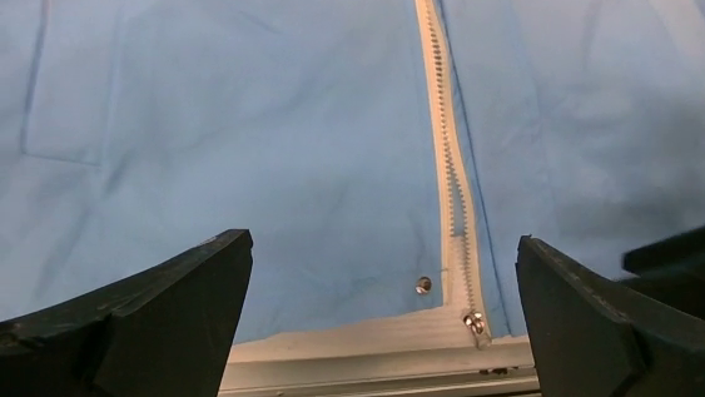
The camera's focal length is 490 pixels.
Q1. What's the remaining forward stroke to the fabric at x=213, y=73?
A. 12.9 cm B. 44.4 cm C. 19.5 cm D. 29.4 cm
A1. A. 12.9 cm

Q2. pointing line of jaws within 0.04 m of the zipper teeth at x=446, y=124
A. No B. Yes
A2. A. No

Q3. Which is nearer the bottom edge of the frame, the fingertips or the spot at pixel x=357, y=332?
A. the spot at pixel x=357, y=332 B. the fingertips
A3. A. the spot at pixel x=357, y=332

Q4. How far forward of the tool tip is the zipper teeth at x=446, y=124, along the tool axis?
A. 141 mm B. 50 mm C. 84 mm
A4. A. 141 mm

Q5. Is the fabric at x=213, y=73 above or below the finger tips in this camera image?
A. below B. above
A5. B. above

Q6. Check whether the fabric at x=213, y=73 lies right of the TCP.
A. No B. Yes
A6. A. No

